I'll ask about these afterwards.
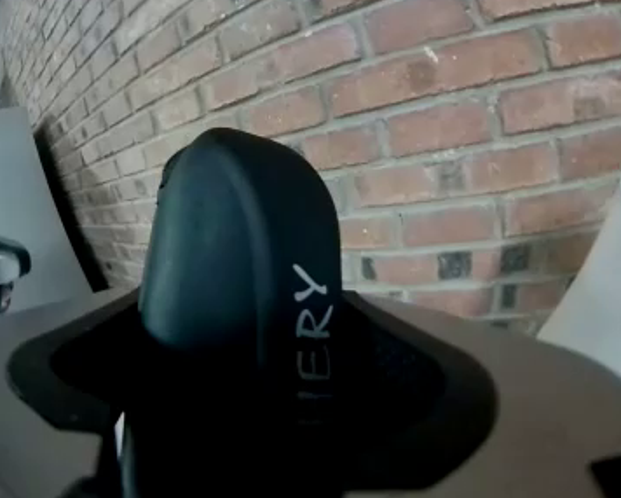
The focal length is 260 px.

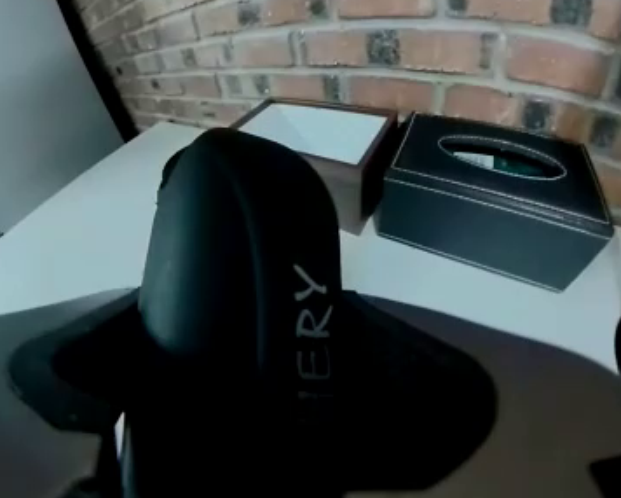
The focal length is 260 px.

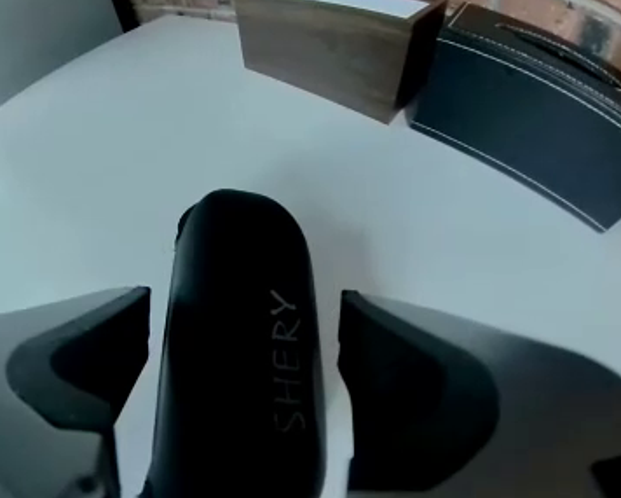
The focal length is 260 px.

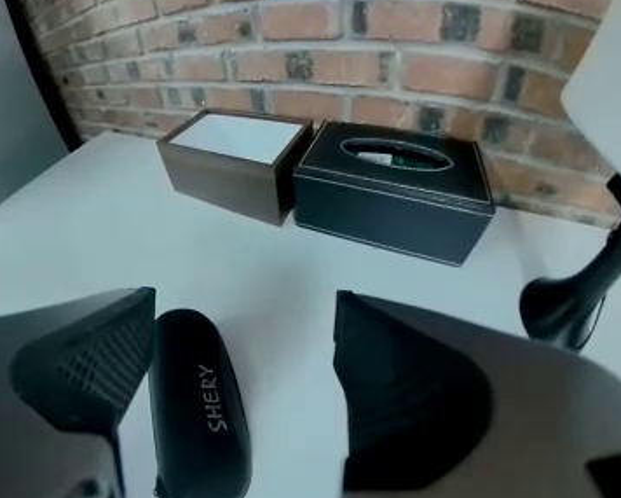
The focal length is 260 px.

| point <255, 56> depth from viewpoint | 294mm |
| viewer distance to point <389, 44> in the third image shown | 162mm |
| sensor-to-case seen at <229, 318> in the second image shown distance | 90mm |
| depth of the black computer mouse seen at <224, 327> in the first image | 89mm |
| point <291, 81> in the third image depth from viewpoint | 247mm |
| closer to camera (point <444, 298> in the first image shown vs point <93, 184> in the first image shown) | point <444, 298> in the first image shown |
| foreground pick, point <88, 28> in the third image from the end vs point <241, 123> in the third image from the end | point <241, 123> in the third image from the end |
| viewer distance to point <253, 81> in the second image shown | 359mm |
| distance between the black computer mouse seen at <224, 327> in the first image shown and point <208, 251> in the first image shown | 27mm |
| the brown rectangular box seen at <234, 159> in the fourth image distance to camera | 284mm |
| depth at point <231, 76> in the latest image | 329mm |
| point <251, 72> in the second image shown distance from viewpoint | 344mm |
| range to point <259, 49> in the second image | 306mm |
